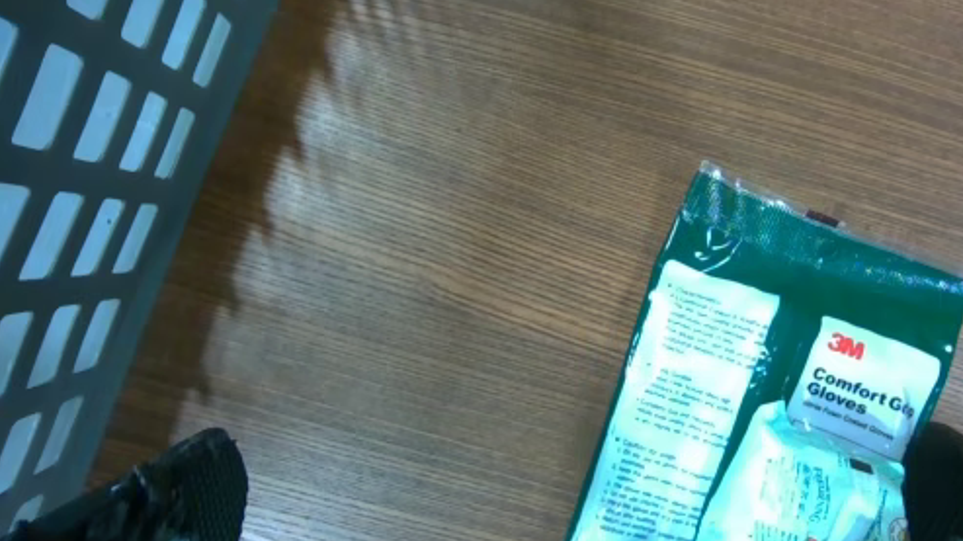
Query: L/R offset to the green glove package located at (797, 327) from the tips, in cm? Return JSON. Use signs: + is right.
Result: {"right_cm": 9.5}
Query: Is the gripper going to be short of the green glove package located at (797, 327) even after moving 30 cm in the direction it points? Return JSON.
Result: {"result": false}
